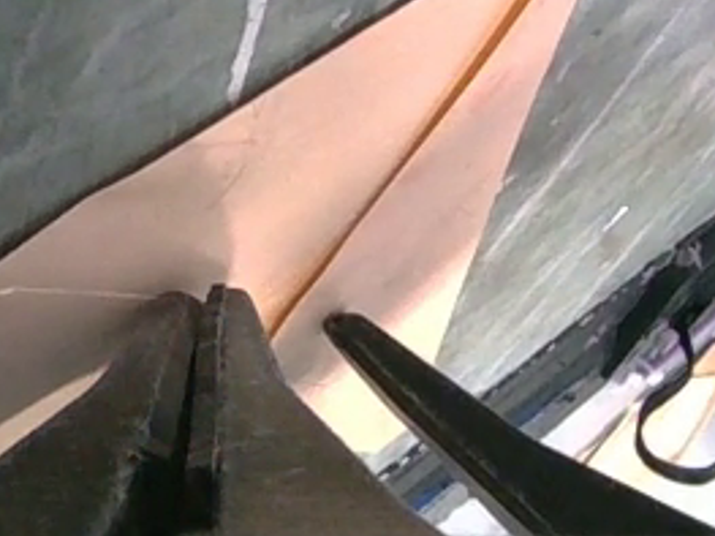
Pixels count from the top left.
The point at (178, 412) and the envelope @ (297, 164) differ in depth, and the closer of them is the point at (178, 412).
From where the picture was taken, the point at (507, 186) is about 0.224 m away.
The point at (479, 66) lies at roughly 0.165 m from the camera.
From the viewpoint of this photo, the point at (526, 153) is 0.217 m away.
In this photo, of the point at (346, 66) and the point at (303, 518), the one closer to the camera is the point at (303, 518).
